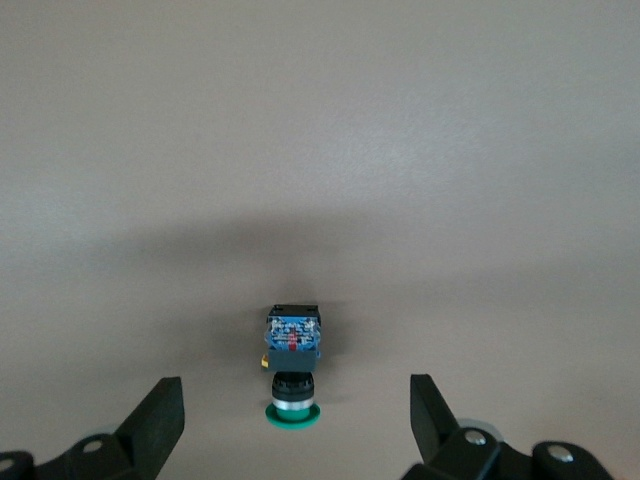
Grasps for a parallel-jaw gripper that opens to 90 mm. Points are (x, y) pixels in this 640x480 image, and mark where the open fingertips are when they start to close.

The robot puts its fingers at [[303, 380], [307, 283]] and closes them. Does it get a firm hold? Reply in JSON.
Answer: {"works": false, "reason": "blocked"}

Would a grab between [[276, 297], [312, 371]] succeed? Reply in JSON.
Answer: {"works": false, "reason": "blocked"}

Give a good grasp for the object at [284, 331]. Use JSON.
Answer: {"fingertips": [[255, 332], [334, 332]]}

